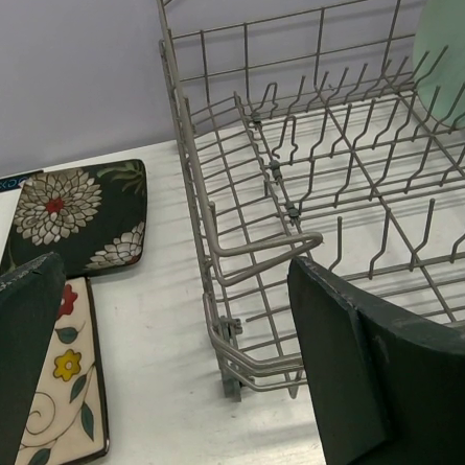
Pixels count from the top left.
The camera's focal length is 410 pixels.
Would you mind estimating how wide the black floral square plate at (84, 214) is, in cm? 19.4
